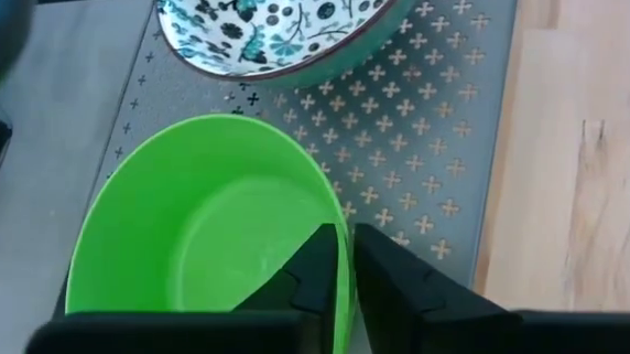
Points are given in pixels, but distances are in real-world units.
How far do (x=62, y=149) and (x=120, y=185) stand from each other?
2.104 meters

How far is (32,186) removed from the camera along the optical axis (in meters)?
1.853

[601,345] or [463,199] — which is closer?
[601,345]

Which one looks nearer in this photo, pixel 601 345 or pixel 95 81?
pixel 601 345

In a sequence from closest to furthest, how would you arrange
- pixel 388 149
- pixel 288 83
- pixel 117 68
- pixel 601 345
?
1. pixel 601 345
2. pixel 288 83
3. pixel 388 149
4. pixel 117 68

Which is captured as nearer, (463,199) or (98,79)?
(463,199)

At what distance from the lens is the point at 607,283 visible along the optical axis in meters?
0.220

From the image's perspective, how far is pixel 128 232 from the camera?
5.39 inches

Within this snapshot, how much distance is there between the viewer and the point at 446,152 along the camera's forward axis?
0.144 meters

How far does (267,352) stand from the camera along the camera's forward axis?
0.118 ft

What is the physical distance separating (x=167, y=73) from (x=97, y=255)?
13.3 cm

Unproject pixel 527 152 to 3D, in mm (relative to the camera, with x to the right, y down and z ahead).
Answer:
(152, -17, 255)

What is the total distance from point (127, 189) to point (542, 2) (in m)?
0.316

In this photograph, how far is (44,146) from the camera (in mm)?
1894

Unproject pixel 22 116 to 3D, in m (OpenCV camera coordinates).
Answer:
(-1.702, -0.352, 2.050)

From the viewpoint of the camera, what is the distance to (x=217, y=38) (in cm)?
16.7

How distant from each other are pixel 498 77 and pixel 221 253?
13.3 cm

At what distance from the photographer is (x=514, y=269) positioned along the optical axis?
241mm

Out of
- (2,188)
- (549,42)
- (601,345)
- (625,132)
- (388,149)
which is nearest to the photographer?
(601,345)

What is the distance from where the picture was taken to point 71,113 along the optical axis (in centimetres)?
187.0

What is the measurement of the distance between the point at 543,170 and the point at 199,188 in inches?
9.09

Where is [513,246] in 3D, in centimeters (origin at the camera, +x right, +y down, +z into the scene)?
(13.7, 4.8, 24.4)

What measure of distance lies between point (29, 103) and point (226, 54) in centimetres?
252.3
